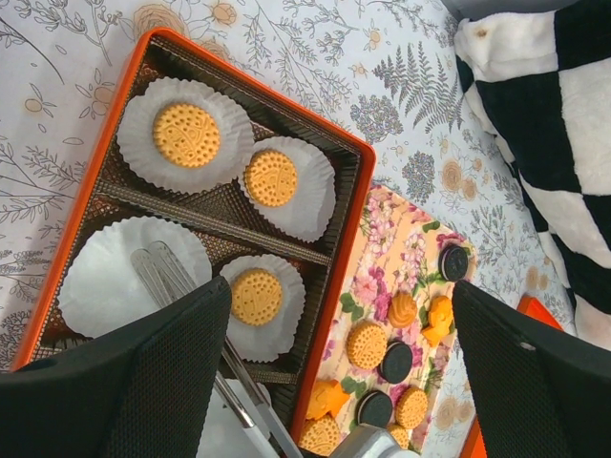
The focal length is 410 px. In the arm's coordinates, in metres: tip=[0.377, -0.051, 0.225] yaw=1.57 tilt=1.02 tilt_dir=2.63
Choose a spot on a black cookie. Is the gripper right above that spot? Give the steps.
Black cookie: pixel (398, 360)
Going straight down, the gripper lands at: (173, 249)
Offset right in the picture ≈ 0.236 m
Offset up in the picture ≈ -0.134 m
Picture right, in the arm's axes = (cos(yaw), sin(yaw)) = (cos(1.57), sin(1.57)) = (0.001, 1.000)
Picture up, in the arm's axes = (-sin(yaw), cos(yaw)) = (-1.000, 0.001)
Move = offset right · picture right + offset up · picture up = 0.236 · (0.001, 1.000) + (-0.134) · (-1.000, 0.001) = (0.134, 0.236) m
New position = tip + move = (0.377, -0.051) + (0.134, 0.236) = (0.511, 0.185) m
Distance to move = √(0.134² + 0.236²) = 0.271 m
Lined up (within 0.02 m)? 0.271 ≥ 0.02, so no
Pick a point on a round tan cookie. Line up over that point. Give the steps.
Round tan cookie: pixel (269, 176)
Going straight down, the gripper lands at: (173, 249)
Offset right in the picture ≈ 0.077 m
Offset up in the picture ≈ 0.059 m
Picture right, in the arm's axes = (cos(yaw), sin(yaw)) = (cos(1.57), sin(1.57)) = (0.001, 1.000)
Picture up, in the arm's axes = (-sin(yaw), cos(yaw)) = (-1.000, 0.001)
Move = offset right · picture right + offset up · picture up = 0.077 · (0.001, 1.000) + 0.059 · (-1.000, 0.001) = (-0.059, 0.077) m
New position = tip + move = (0.377, -0.051) + (-0.059, 0.077) = (0.318, 0.026) m
Distance to move = √((-0.059)² + 0.077²) = 0.097 m
Lined up before moving (within 0.02 m)? 0.097 ≥ 0.02, so no
